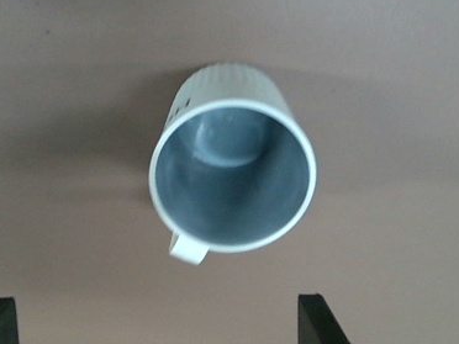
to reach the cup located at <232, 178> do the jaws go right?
Yes.
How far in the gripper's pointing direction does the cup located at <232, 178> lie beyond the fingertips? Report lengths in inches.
6.5 in.
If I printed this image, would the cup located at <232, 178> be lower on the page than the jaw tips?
No.
